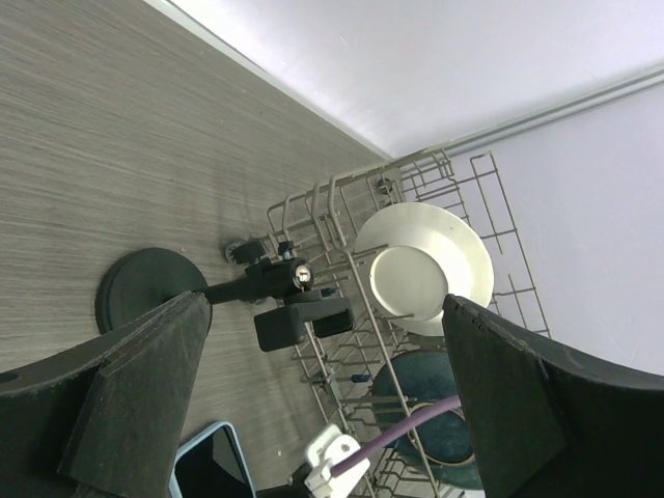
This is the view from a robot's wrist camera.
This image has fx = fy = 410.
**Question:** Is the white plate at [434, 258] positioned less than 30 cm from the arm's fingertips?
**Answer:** no

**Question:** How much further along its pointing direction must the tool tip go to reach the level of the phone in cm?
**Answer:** 0.7 cm

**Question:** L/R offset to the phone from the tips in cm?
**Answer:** left: 11.1 cm

